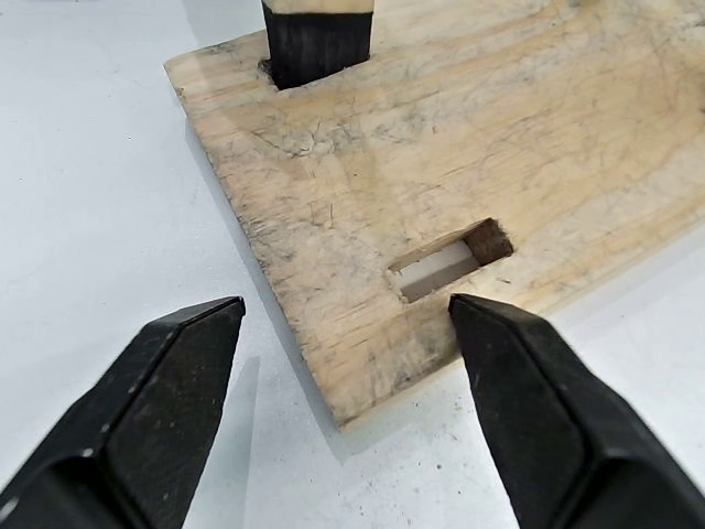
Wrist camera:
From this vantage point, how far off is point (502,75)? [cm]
about 13.7 centimetres
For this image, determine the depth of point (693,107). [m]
about 0.136 metres
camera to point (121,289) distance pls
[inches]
about 4.8 inches
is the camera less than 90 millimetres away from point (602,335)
no
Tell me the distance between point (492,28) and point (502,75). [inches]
about 1.1 inches
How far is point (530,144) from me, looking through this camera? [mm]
about 126 millimetres
